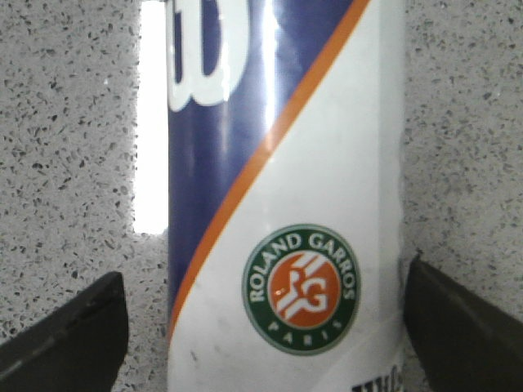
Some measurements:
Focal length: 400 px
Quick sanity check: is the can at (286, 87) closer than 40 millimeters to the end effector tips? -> No
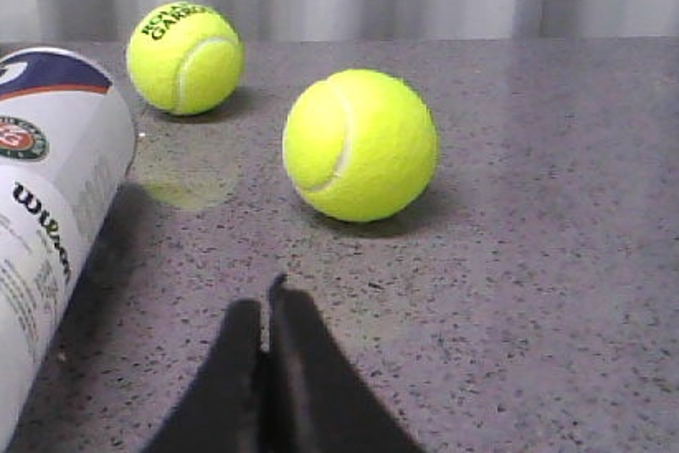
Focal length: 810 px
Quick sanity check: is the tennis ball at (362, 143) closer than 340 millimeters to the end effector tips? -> Yes
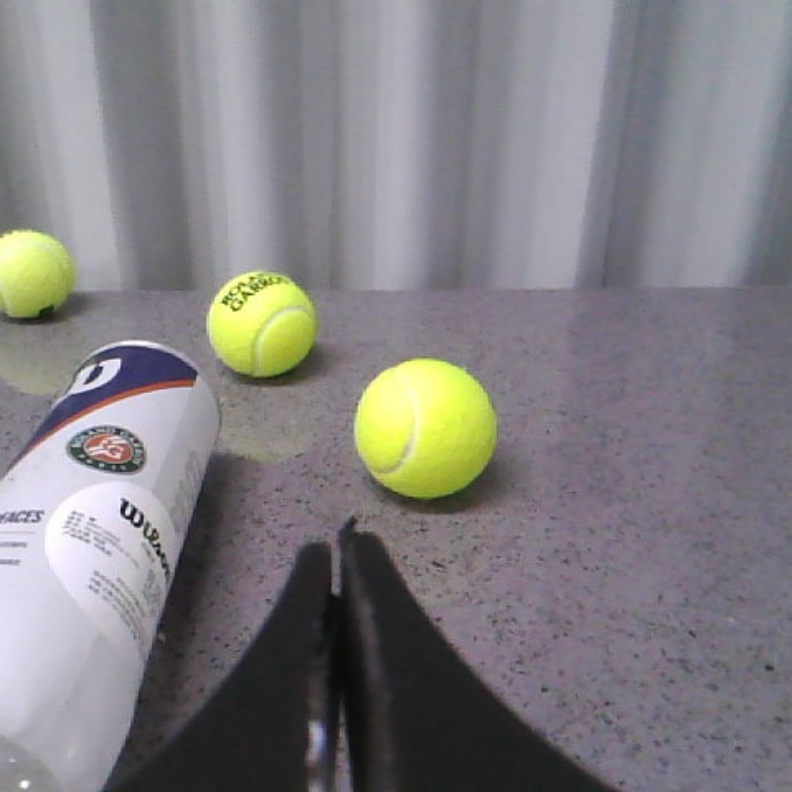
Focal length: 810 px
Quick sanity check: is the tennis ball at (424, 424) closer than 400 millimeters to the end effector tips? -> Yes
